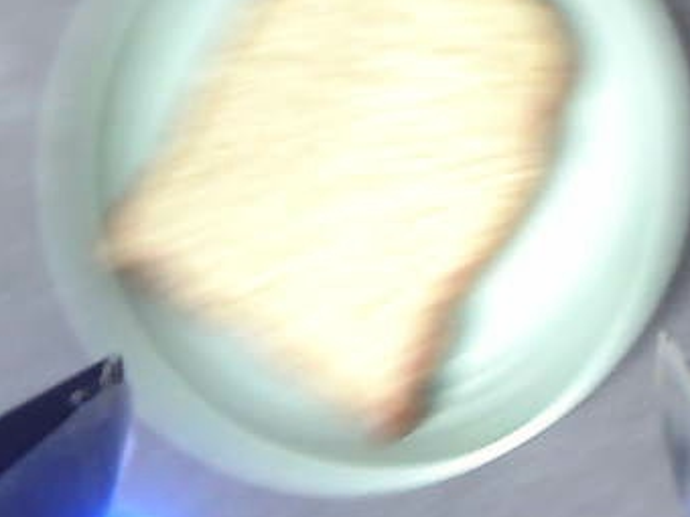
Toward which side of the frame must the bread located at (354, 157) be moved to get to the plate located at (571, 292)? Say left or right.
right
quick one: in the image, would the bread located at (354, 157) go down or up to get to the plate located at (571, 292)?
down
